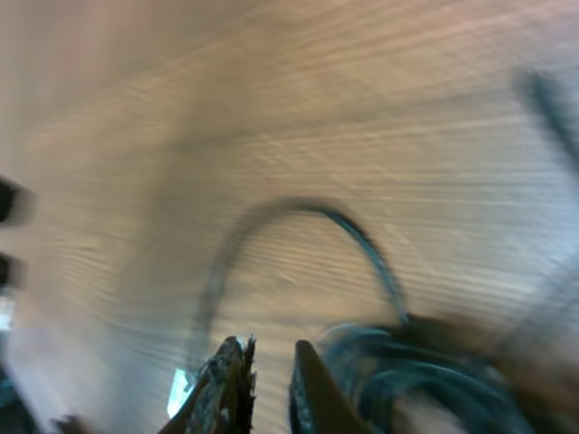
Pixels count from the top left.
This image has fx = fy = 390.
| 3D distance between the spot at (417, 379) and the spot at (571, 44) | 12.9 cm |
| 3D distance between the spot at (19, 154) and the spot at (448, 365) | 83.3 cm |
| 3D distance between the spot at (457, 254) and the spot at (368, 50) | 10.4 cm |
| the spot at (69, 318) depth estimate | 46.1 cm |
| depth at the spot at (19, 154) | 72.5 cm |
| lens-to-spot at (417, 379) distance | 15.2 cm |
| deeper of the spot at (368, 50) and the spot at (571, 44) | The spot at (368, 50) |
